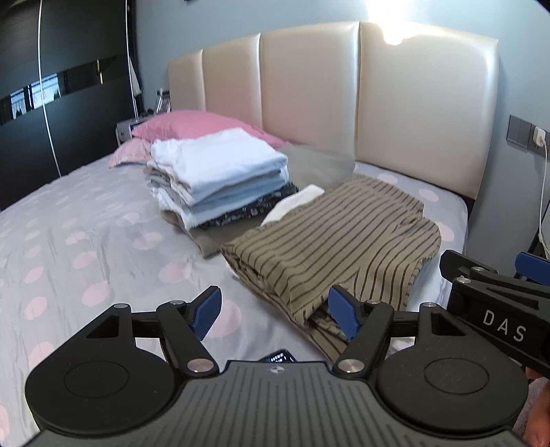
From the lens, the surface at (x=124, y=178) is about 36 in away.
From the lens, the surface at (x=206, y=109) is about 53 in away.
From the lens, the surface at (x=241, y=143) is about 21 in away.
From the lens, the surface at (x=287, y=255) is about 12 in away.
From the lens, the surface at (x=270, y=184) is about 21 in away.
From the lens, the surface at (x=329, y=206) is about 15 in away.
